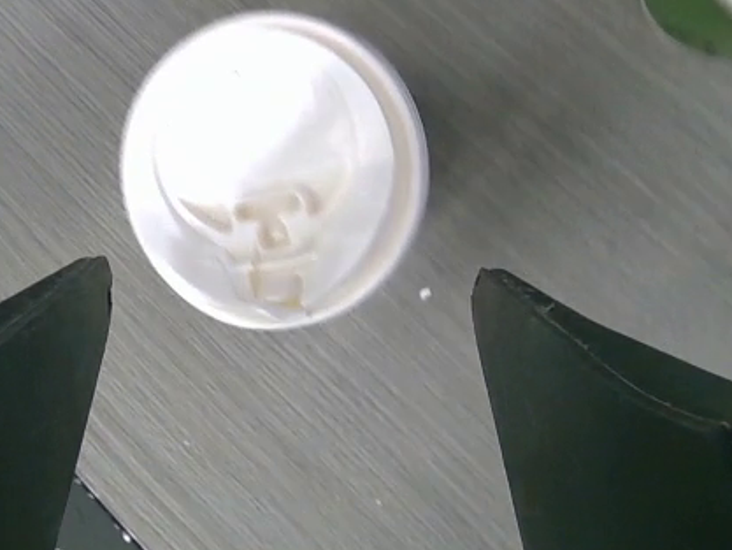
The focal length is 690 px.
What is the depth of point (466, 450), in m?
0.29
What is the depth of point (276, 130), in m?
0.18
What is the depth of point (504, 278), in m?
0.13
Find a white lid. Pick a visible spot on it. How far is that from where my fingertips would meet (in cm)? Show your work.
Where the fingertips would meet: at (288, 286), depth ≈ 14.9 cm
White lid: at (260, 167), depth ≈ 18.5 cm
Forward = object depth - fingertip depth = 18.5 - 14.9 = 3.6 cm
Right of the fingertips ≈ -0.8 cm
Down from the fingertips ≈ -2.7 cm
Distance = sqrt(forward^2 + right^2 + down^2) = sqrt(3.6^2 + (-0.8)^2 + (-2.7)^2) = 4.6 cm
